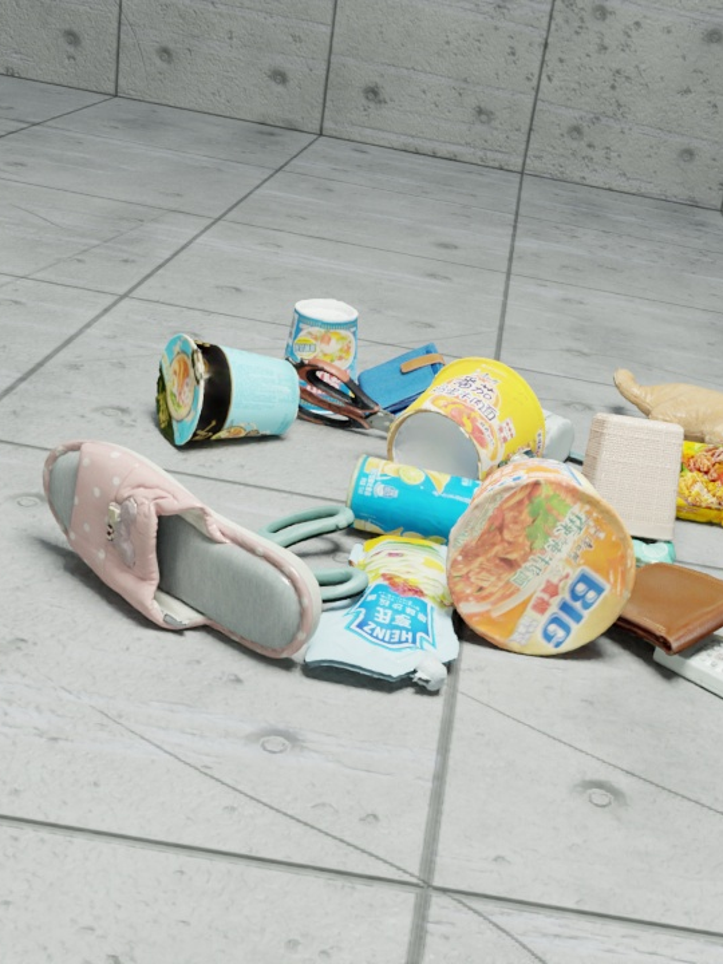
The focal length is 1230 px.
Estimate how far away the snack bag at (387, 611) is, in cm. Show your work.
Opposite edges: (389, 534), (389, 682)
Physical span ≈ 11.9 cm
Apparent span = 682 - 534 = 148 px
Depth = focal length · physical span / apparent span = 1230 · 11.9 / 148 = 98.9 cm
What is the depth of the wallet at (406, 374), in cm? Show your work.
Opposite edges: (363, 392), (443, 358)
Physical span ≈ 10.0 cm
Apparent span = √((443 - 363)² + (392 - 358)²) = 87 px
Depth = focal length · physical span / apparent span = 1230 · 10.0 / 87 = 141.4 cm
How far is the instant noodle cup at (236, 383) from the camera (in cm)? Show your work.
Opposite edges: (156, 390), (299, 390)
Physical span ≈ 14.6 cm
Apparent span = 299 - 156 = 143 px
Depth = focal length · physical span / apparent span = 1230 · 14.6 / 143 = 125.6 cm
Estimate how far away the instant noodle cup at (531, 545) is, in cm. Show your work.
Opposite edges: (542, 458), (542, 656)
Physical span ≈ 16.4 cm
Apparent span = 656 - 458 = 198 px
Depth = focal length · physical span / apparent span = 1230 · 16.4 / 198 = 101.9 cm
